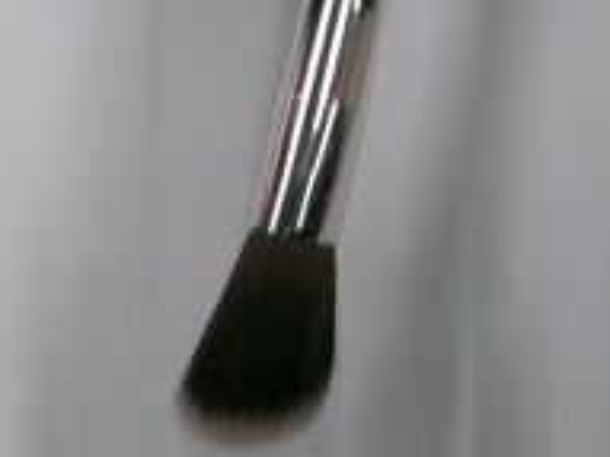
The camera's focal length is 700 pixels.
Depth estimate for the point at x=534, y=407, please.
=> 14.7 cm
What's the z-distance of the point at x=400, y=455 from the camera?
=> 15.0 cm
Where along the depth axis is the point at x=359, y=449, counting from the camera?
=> 15.2 cm
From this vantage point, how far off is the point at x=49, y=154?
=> 17.0 cm
